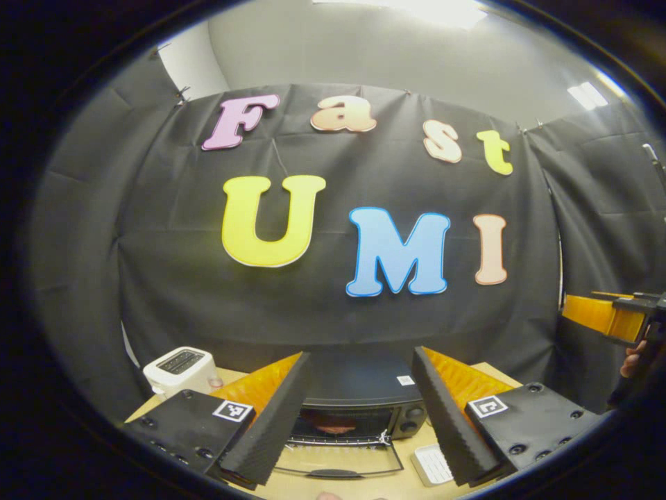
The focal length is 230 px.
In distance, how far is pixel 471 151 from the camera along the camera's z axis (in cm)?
78.1

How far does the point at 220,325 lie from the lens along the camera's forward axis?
26.30 inches

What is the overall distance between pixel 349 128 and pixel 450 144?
450 mm

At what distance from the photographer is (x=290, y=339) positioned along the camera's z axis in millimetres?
670

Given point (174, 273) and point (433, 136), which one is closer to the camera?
point (174, 273)

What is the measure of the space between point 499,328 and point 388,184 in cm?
82.6

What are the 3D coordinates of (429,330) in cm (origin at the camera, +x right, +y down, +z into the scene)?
(33.8, 32.9, 69.1)

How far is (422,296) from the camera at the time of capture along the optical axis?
27.80 inches

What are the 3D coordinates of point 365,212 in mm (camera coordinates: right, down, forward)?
(109, -143, 733)

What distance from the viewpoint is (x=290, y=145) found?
2.483 ft

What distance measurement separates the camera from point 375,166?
2.486 ft

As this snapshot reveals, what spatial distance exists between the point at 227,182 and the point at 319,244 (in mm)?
437

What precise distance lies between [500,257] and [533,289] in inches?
11.75

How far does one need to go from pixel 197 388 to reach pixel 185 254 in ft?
1.671

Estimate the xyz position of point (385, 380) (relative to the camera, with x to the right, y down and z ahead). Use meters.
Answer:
(0.108, 0.328, 0.401)

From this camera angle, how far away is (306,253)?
27.67 inches

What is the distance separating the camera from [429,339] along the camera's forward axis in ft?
2.254

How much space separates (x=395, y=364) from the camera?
0.488 meters

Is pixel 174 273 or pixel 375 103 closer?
pixel 174 273

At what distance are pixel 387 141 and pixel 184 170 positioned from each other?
2.774 ft
